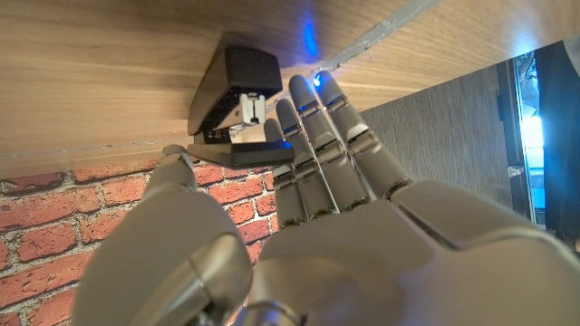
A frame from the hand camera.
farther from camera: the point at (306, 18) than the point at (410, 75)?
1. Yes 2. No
2. No
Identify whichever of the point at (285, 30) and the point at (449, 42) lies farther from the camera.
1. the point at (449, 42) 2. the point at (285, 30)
1. the point at (449, 42)
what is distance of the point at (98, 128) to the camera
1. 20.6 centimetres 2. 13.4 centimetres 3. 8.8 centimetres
1. 20.6 centimetres
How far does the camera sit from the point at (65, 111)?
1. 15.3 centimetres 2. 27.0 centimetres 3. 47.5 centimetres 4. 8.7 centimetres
1. 15.3 centimetres
